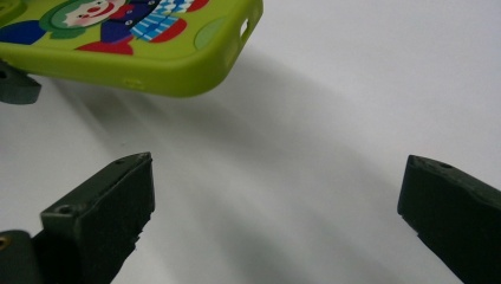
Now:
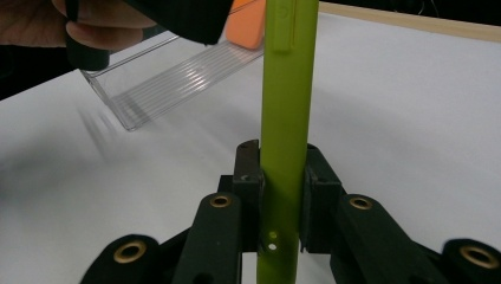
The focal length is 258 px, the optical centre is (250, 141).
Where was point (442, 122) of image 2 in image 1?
[384, 27]
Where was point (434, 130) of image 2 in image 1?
[375, 36]
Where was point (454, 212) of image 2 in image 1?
[381, 110]
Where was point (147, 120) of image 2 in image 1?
hidden
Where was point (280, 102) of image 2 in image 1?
moved
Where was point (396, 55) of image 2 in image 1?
out of view
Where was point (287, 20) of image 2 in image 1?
moved
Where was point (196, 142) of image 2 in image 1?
hidden
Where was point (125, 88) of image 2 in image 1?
out of view
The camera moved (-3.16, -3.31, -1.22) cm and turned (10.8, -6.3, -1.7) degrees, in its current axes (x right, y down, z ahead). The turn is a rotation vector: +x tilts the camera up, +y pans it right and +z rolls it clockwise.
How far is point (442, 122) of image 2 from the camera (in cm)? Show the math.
In image 1: (384, 27)
Lens distortion: small
With the camera's turn undone = (384, 27) rotated by (-10.8, 6.3, 1.7) degrees = (415, 80)
Parallax in y = 80 - 122 = -42 px
Pixels from centre = 80 - 141 = -61 px
Depth = (focal length × move down - pixels from centre × move ahead) / parallax = (258 × (-3.31) - (-61) × (-1.22)) / (-42) = (-853.98 - 74.42) / (-42) = -928.4 / (-42) = 22.1 cm
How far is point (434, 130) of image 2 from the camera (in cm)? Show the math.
In image 1: (375, 36)
Lens distortion: small
With the camera's turn undone = (375, 36) rotated by (-10.8, 6.3, 1.7) degrees = (406, 89)
Parallax in y = 89 - 130 = -41 px
Pixels from centre = 89 - 141 = -52 px
Depth = (focal length × move down - pixels from centre × move ahead) / parallax = (258 × (-3.31) - (-52) × (-1.22)) / (-41) = (-853.98 - 63.44) / (-41) = -917.42 / (-41) = 22.4 cm
